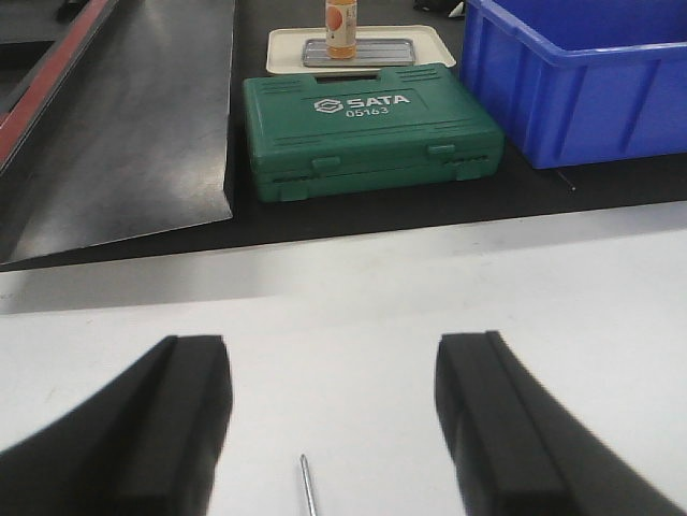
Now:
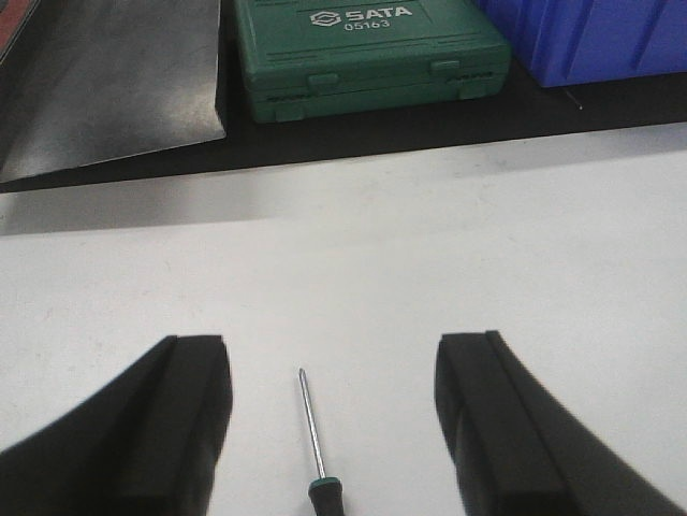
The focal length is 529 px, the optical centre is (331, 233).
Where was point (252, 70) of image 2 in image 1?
[259, 154]
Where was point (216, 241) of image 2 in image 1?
[219, 319]
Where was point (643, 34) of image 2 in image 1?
[630, 120]
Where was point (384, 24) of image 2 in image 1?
[384, 111]
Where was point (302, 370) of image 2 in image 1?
[303, 456]
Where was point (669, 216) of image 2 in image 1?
[666, 295]
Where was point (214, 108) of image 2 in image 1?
[222, 189]
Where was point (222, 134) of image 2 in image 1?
[229, 215]
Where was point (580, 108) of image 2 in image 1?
[573, 188]
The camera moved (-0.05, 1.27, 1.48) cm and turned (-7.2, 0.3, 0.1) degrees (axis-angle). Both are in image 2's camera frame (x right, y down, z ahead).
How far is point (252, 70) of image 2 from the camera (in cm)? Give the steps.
Match in image 1: (259, 154)
Lens distortion: small
With the camera's turn undone = (259, 154) rotated by (7.2, -0.3, -0.1) degrees = (254, 84)
Disparity in y = 84 - 70 = 14 px
Pixels from centre = 84 - 233 = -149 px
Depth = (focal length * move down - pixels from centre * move ahead) / disparity = (529 * 1.27 - (-149) * 1.48) / 14 = (671.83 - (-220.52)) / 14 = 892.35 / 14 = 63.7 cm
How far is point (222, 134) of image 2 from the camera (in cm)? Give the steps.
Match in image 1: (229, 215)
Lens distortion: small
With the camera's turn undone = (229, 215) rotated by (7.2, -0.3, -0.1) degrees = (225, 148)
Disparity in y = 148 - 134 = 14 px
Pixels from centre = 148 - 233 = -85 px
Depth = (focal length * move down - pixels from centre * move ahead) / disparity = (529 * 1.27 - (-85) * 1.48) / 14 = (671.83 - (-125.8)) / 14 = 797.63 / 14 = 57.0 cm
